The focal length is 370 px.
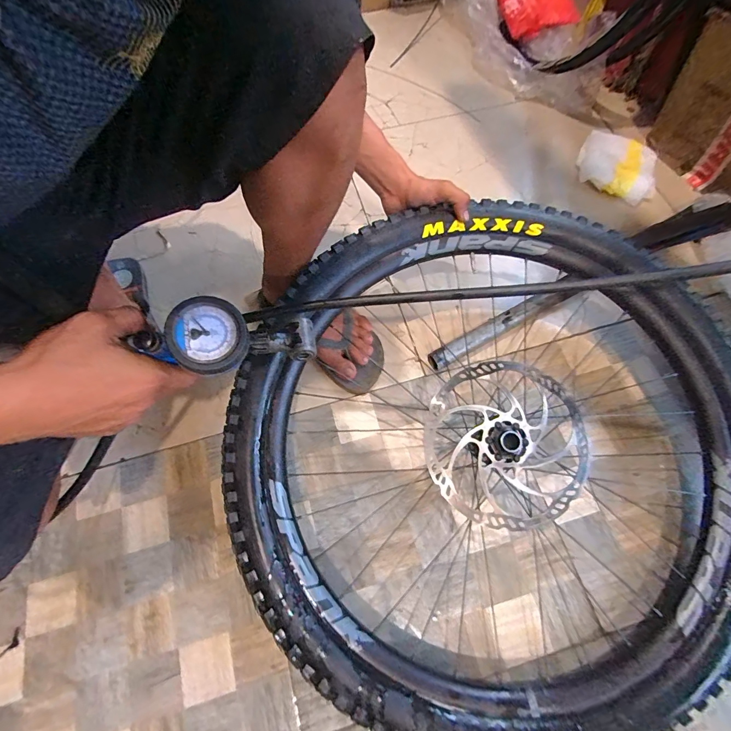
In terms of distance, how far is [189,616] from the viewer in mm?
494

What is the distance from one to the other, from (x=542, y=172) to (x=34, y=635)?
118.4cm

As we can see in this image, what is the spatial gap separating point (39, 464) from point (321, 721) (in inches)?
17.23

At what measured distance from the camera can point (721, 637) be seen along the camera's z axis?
418 mm

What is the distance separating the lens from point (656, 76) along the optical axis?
76.3 centimetres

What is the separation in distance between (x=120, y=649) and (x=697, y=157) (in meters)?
1.276

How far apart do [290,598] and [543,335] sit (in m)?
0.552

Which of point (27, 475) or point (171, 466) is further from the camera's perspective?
point (171, 466)

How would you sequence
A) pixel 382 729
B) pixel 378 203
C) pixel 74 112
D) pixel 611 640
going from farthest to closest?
pixel 378 203, pixel 611 640, pixel 382 729, pixel 74 112

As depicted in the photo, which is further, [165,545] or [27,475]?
[165,545]

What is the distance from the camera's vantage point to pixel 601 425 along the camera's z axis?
22.86 inches

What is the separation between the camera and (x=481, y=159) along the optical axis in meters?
0.795

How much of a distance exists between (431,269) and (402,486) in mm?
394

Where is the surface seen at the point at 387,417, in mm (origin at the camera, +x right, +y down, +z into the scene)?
(35, 82, 587)

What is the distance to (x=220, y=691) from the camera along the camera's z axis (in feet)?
1.525

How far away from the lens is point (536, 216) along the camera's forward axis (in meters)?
0.529

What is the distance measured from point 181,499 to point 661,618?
64.0 cm

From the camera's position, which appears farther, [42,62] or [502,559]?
[502,559]

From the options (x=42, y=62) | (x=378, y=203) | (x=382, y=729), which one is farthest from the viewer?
(x=378, y=203)

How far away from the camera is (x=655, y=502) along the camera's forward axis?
0.535 meters

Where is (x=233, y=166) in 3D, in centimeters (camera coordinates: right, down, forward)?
(-11.0, -16.6, 30.9)

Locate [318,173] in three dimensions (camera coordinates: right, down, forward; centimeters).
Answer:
(-4.2, -17.1, 33.1)

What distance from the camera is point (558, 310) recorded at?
0.641m
